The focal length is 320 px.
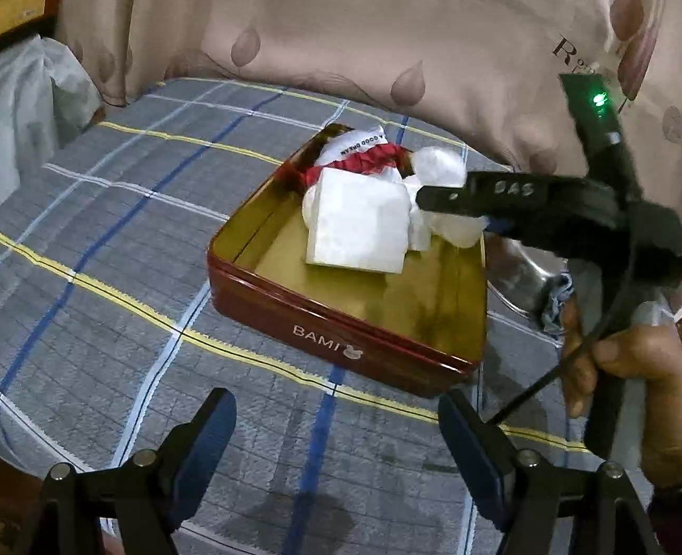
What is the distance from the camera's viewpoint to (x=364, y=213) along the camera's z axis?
0.228 metres

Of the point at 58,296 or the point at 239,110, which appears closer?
the point at 58,296

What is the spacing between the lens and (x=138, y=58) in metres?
0.392

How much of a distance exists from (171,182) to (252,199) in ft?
0.423

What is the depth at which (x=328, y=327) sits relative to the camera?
179 mm

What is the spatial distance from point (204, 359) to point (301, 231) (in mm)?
136

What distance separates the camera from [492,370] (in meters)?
0.231

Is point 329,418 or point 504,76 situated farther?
point 504,76

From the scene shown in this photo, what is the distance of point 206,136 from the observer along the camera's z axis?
344 mm

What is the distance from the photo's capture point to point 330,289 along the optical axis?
0.790ft

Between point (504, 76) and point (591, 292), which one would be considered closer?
point (591, 292)

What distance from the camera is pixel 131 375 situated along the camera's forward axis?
0.519 feet

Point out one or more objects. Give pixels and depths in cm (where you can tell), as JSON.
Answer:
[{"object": "white block", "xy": [358, 223], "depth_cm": 22.7}, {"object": "red tin", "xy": [321, 319], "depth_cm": 17.5}, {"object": "red band", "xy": [368, 156]}, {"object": "steel bowl", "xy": [526, 265], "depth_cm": 27.9}]

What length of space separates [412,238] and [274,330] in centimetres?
14.0

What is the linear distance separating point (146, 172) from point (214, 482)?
29.5 cm

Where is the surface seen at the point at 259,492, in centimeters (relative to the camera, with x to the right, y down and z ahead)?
(-4.3, 11.2, 13.8)

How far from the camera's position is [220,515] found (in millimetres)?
124

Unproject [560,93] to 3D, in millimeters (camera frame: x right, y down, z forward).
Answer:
(370, -320, 385)
